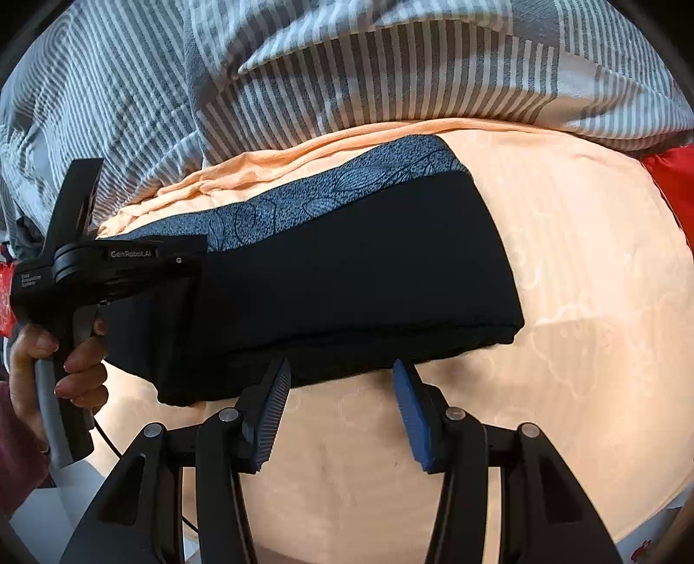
The z-distance from the camera to point (399, 462) is 14.6 centimetres.
The z-distance from the camera to point (279, 134) is 26.0 centimetres.
The z-distance from the camera to point (162, 216) is 30.3 centimetres.
The z-distance from the camera to point (132, 410) is 21.0 centimetres.
The z-distance from the camera to point (387, 104) is 22.2 centimetres.
The z-distance from the camera to point (324, 102) is 22.2 centimetres.
